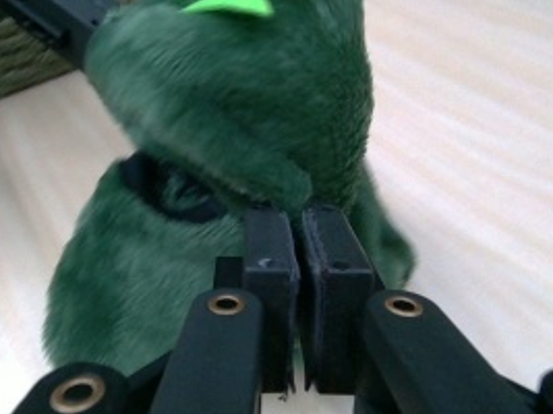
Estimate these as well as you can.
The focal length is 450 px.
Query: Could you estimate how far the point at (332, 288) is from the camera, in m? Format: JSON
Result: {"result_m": 0.075}
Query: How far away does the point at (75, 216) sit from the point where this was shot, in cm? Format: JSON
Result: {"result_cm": 23.8}
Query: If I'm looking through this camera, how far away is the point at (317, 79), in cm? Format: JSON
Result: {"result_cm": 12.4}
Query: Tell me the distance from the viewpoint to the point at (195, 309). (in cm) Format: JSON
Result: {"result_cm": 6.7}
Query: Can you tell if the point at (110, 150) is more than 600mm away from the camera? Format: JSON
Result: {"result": false}
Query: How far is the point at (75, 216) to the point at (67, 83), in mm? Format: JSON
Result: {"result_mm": 132}
